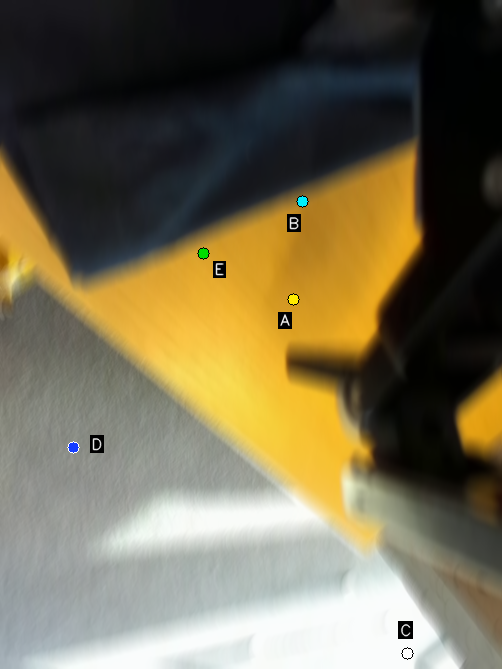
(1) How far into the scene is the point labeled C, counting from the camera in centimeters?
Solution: 227.2 cm.
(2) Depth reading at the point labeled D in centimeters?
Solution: 111.4 cm.
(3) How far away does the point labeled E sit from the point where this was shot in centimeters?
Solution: 17.8 cm.
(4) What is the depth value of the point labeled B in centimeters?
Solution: 18.2 cm.
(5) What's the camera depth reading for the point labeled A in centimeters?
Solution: 20.3 cm.
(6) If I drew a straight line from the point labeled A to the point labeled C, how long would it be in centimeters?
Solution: 256.2 cm.
